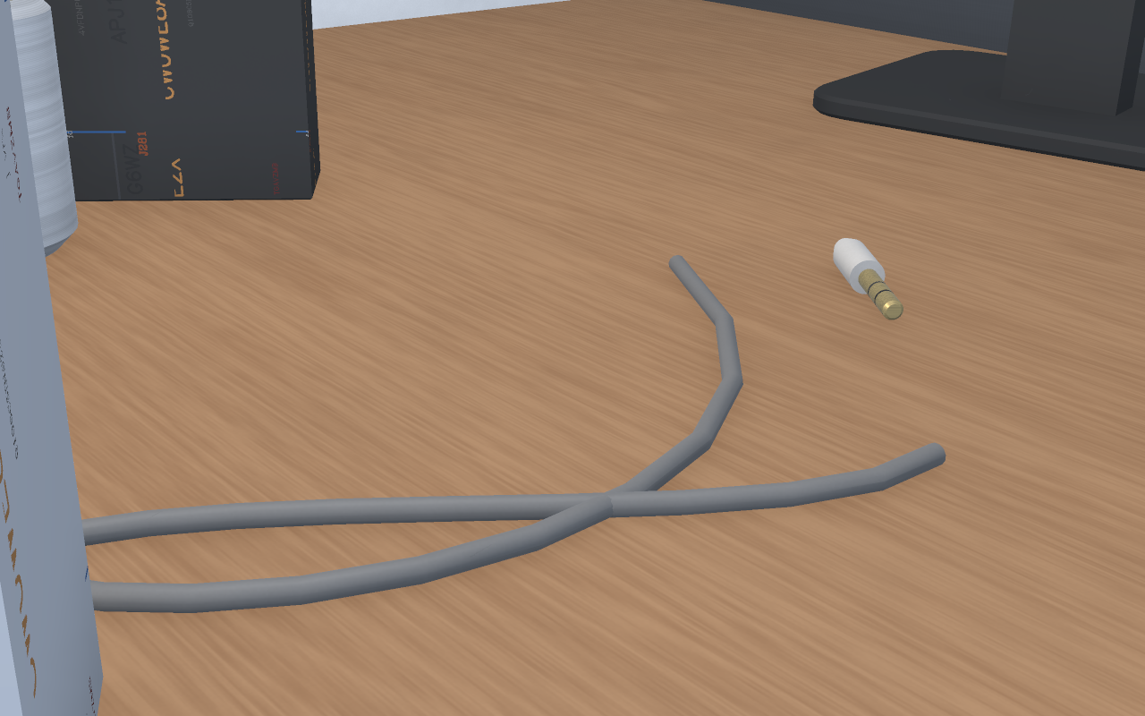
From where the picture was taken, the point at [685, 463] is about 32 cm away.
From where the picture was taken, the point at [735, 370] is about 37 cm away.
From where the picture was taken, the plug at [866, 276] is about 43 cm away.
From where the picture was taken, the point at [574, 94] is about 71 cm away.
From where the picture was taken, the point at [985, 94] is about 68 cm away.
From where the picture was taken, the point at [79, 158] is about 51 cm away.
